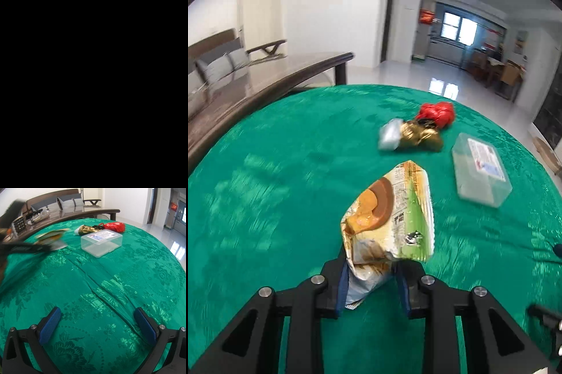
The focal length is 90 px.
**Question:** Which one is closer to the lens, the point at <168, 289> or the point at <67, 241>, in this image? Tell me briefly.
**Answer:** the point at <168, 289>

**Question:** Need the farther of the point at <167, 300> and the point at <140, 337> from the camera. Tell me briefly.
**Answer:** The point at <167, 300> is further away.

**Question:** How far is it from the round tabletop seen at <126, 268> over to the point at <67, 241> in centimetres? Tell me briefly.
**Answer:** About 18.9 centimeters, straight-line.

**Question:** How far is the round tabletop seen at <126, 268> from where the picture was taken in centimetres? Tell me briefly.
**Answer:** Estimated at 15.8 centimeters.

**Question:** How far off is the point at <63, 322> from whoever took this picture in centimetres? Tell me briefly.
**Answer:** That's 10.4 centimeters.

